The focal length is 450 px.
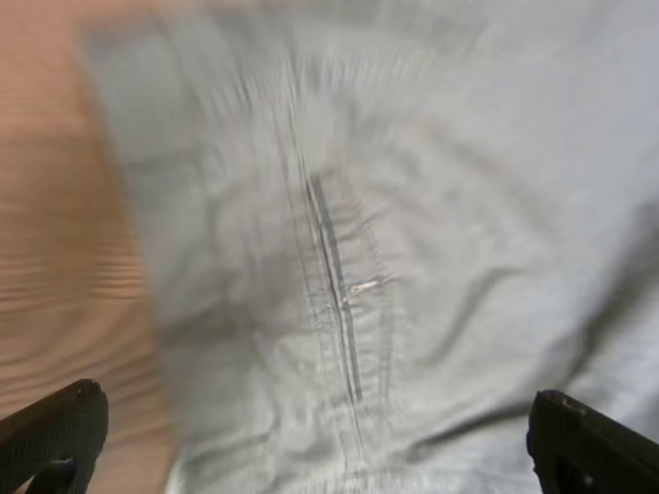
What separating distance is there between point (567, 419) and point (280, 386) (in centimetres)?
20.9

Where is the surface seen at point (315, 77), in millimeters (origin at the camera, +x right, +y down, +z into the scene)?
(-8, -96, 253)

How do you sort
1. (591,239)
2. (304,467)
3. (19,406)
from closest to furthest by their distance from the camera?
(19,406) < (304,467) < (591,239)

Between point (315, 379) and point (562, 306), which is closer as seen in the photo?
point (315, 379)

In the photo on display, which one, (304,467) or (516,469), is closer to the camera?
(304,467)

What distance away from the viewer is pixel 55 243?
0.234 meters

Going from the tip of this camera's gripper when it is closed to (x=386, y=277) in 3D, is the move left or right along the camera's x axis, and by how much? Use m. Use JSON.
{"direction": "right", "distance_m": 0.038}

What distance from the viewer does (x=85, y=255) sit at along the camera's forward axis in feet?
0.781

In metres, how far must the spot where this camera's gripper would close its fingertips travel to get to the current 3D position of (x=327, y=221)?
0.177

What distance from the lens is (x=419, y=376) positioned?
0.290 metres

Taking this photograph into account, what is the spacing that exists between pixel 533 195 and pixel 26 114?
298 mm

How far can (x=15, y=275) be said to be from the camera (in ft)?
0.760

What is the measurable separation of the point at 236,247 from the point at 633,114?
276 mm

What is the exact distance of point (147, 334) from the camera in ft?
0.820

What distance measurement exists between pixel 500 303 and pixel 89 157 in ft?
0.862

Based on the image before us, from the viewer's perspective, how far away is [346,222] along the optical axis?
267mm

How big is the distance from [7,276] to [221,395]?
133mm

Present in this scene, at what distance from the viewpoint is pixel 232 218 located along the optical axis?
25.3 cm

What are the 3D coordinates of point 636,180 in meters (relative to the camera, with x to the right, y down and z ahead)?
(0.211, -0.046, 0.308)

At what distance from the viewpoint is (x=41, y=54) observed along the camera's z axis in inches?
8.73

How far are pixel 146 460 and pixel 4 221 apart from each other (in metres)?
0.155

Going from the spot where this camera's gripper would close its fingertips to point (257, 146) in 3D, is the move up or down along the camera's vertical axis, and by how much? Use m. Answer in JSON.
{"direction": "up", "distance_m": 0.091}

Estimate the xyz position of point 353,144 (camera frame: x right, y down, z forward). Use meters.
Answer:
(0.014, -0.060, 0.262)

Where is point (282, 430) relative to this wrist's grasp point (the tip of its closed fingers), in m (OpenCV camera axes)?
(-0.026, 0.079, 0.179)

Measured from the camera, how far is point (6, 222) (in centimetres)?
22.8

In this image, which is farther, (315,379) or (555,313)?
(555,313)

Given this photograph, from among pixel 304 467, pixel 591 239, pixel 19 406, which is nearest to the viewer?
pixel 19 406
